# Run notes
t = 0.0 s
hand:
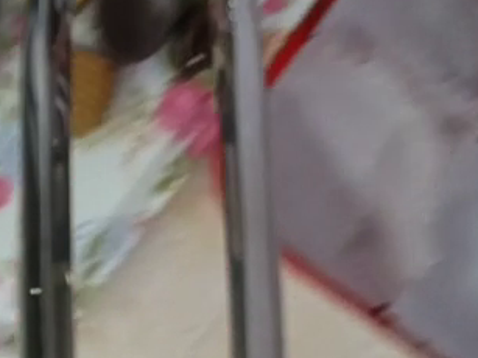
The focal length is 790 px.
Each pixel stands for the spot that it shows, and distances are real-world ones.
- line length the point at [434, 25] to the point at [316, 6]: 6.7 centimeters
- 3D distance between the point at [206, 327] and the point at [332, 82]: 8.6 centimeters
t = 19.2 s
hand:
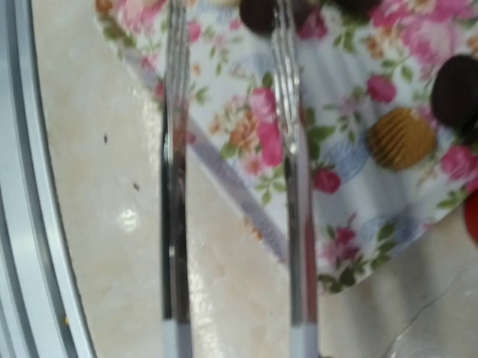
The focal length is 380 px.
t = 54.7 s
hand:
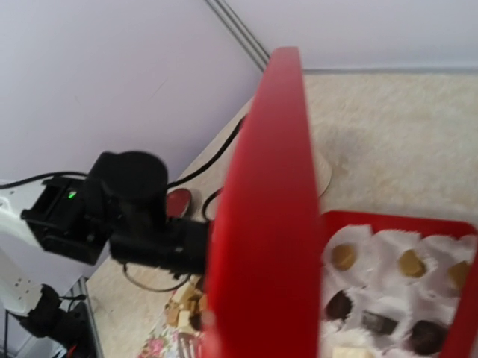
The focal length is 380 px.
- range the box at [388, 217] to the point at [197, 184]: 49.1 centimeters
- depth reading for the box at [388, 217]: 40.5 centimeters
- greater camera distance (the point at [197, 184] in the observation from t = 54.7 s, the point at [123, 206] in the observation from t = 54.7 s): The point at [197, 184] in the observation from t = 54.7 s
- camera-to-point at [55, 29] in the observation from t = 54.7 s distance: 76.0 centimeters
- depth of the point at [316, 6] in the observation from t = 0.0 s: 19.3 centimeters
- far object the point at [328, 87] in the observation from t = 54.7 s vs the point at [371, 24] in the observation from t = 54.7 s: The point at [328, 87] in the observation from t = 54.7 s
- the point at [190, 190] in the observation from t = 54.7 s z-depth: 82.7 centimeters
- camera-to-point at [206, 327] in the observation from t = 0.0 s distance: 24.9 centimeters
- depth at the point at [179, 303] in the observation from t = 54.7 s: 55.6 centimeters
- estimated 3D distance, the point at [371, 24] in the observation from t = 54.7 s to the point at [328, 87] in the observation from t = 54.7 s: 16.2 centimeters
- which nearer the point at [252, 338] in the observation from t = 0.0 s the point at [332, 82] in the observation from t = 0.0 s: The point at [252, 338] in the observation from t = 0.0 s
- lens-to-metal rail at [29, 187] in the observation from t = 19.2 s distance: 21.9 centimeters
